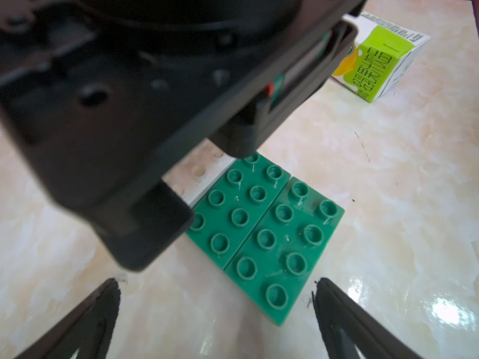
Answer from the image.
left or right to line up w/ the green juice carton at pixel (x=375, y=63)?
The green juice carton at pixel (x=375, y=63)? right.
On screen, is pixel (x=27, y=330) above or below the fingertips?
Pixel (x=27, y=330) appears below the fingertips in the photo.
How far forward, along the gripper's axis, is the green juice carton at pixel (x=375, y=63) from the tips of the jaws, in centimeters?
The green juice carton at pixel (x=375, y=63) is 13.0 centimeters ahead.
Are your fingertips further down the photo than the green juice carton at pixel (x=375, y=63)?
Yes.
